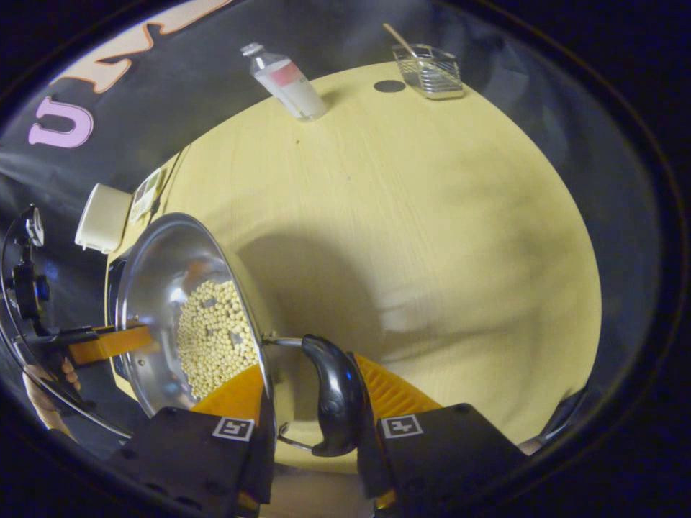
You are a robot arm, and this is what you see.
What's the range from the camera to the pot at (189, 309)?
8.7 in
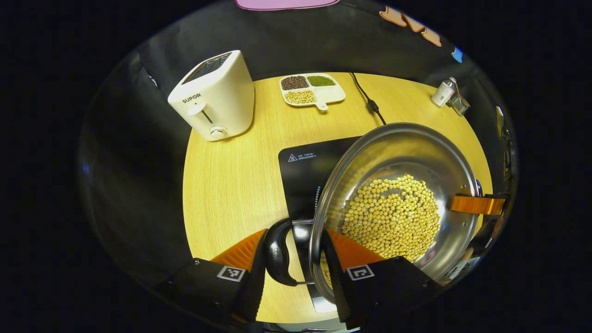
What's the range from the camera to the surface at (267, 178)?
10.1 in
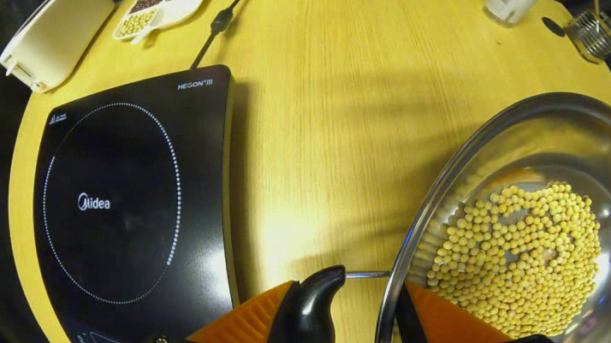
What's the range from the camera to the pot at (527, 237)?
6.3 in
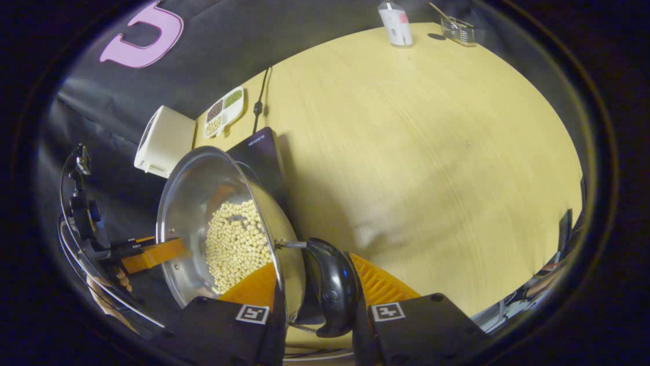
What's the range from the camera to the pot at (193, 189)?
8.6 in
